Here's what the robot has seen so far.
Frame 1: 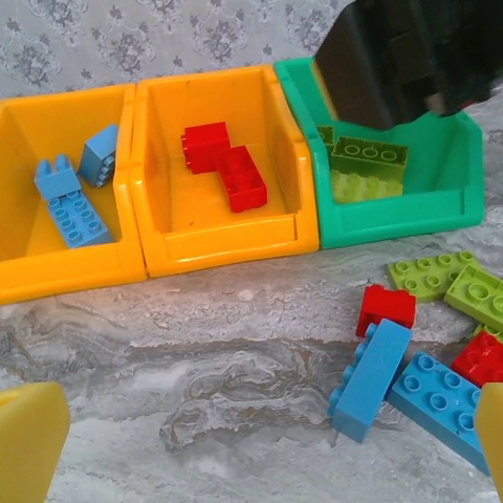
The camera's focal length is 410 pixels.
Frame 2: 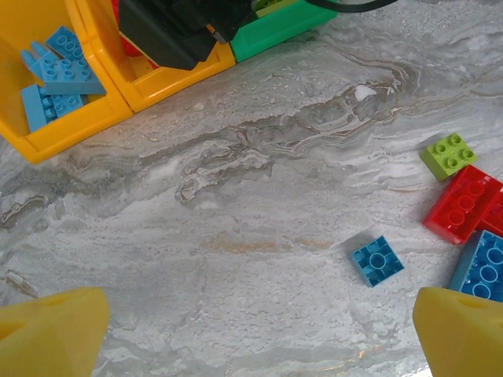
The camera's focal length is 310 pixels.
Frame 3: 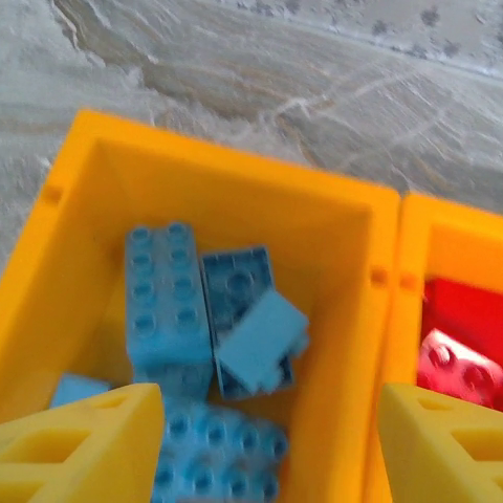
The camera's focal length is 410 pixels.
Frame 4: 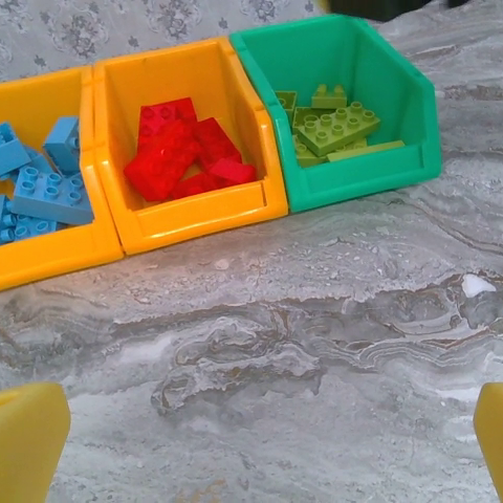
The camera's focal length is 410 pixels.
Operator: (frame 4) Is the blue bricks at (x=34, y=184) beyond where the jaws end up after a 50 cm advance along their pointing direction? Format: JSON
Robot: {"value": false}
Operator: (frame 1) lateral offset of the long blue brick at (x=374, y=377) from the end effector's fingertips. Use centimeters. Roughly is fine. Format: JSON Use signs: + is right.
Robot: {"right_cm": 6}
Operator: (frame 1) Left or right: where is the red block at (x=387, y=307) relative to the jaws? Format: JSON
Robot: {"value": "right"}
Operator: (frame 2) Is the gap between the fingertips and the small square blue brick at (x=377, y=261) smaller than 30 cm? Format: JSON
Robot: {"value": true}
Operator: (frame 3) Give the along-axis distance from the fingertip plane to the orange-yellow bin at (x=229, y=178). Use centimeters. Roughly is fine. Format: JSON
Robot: {"value_cm": 8}
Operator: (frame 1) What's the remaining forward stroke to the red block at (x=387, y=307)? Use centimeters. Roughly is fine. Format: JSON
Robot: {"value_cm": 14}
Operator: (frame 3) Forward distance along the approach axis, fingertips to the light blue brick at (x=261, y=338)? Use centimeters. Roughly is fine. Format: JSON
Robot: {"value_cm": 5}
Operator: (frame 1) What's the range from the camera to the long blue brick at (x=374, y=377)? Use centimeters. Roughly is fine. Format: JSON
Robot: {"value_cm": 22}
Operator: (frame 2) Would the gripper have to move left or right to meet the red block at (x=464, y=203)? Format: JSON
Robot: {"value": "right"}
